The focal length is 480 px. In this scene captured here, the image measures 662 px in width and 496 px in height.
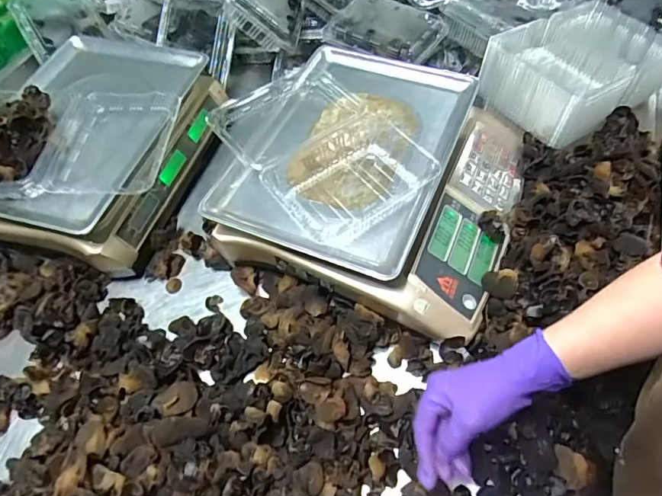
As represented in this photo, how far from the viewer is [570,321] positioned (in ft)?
1.333

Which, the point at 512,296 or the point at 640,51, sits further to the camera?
the point at 640,51

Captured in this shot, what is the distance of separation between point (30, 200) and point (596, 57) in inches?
31.95

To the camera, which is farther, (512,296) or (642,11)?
(642,11)

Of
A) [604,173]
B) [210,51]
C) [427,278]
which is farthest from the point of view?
[210,51]

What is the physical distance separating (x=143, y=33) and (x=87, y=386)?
65.4cm

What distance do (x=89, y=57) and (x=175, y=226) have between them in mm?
324

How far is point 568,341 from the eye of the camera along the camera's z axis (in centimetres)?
39.6

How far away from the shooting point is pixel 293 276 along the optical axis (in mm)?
609

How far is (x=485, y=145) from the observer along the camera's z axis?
654mm

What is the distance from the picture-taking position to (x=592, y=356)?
39.6 centimetres

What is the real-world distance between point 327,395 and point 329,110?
14.53 inches

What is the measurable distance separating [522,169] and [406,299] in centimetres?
27.7

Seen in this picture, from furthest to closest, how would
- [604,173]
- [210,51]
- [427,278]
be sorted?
[210,51], [604,173], [427,278]

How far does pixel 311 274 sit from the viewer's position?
0.571m

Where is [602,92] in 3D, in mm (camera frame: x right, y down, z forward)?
(360, -206, 610)

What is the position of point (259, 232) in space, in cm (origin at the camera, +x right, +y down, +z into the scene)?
(-7.8, -1.8, 54.5)

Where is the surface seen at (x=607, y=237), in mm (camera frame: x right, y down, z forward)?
(351, -14, 586)

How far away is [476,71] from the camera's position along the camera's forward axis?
0.778 meters

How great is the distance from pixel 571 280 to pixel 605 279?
42 mm

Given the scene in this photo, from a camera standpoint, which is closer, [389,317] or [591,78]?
[389,317]

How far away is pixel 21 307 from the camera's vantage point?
2.073 feet

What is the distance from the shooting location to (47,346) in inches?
23.70
